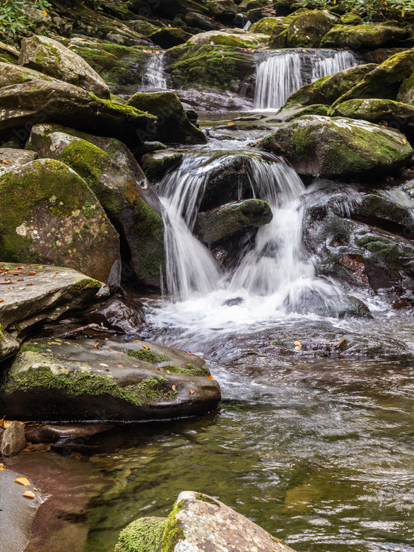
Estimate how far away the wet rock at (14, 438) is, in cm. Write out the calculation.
Opposite edges: (13, 421), (13, 454)
Actual size ≈ 25.0 cm
Size in the image = 454 − 421 = 33 px
Focal length ≈ 510 px
Depth = focal length × actual size ÷ size in the image = 510 × 25.0 ÷ 33 = 386.4 cm
